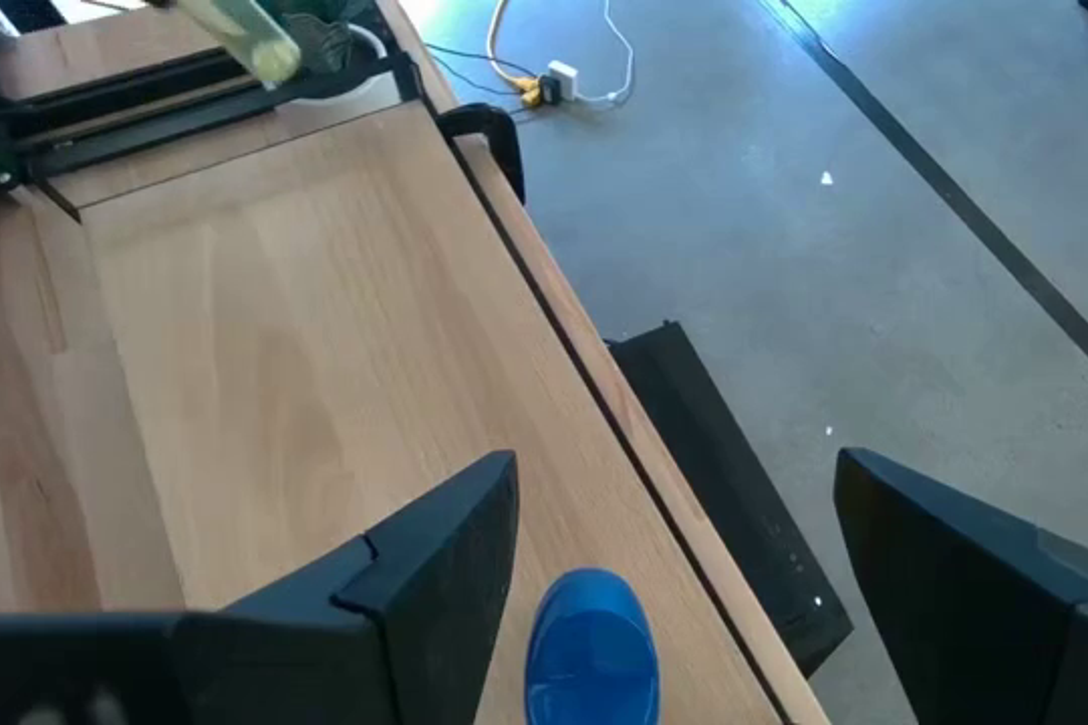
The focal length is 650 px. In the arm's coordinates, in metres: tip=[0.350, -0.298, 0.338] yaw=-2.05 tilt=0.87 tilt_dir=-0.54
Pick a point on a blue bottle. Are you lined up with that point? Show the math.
Blue bottle: at (587, 645)
Going straight down, the gripper lands at: (634, 593)
Offset right in the image: about -0.015 m
Offset up in the image: about -0.017 m
Image right, in the arm's axes = (cos(yaw), sin(yaw)) = (cos(-2.05), sin(-2.05)) = (-0.461, -0.887)
Image up, in the arm's axes = (-sin(yaw), cos(yaw)) = (0.887, -0.461)
Move = offset right * image right + offset up * image up = -0.015 * (-0.461, -0.887) + (-0.017) * (0.887, -0.461) = (-0.008, 0.021) m
New position = tip + move = (0.350, -0.298) + (-0.008, 0.021) = (0.342, -0.277) m
Length of the move = sqrt((-0.008)^2 + 0.021^2) = 0.022 m
Lined up (within 0.02 m)? 0.022 >= 0.02, so no
